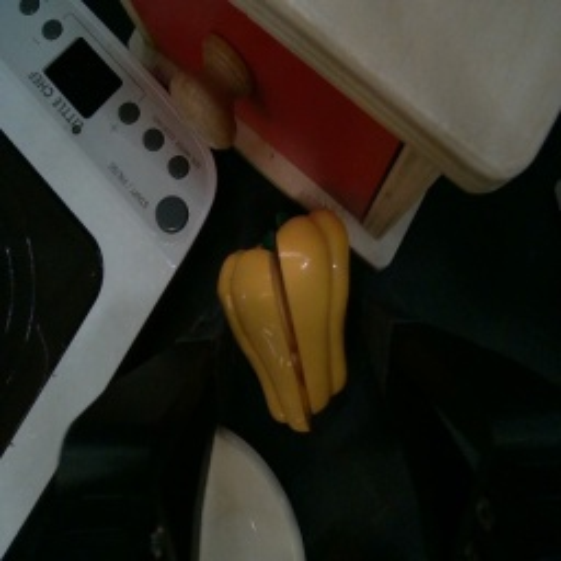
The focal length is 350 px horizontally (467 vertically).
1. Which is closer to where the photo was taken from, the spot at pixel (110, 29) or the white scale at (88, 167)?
the white scale at (88, 167)
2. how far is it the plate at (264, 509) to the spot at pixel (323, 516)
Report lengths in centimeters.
2.7 centimeters
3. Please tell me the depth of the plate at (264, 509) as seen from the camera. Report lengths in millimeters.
139 millimeters
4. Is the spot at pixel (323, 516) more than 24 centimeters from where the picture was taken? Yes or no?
no
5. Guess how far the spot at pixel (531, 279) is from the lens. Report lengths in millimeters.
152 millimeters
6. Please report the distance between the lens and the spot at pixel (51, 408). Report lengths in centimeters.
13.5 centimeters
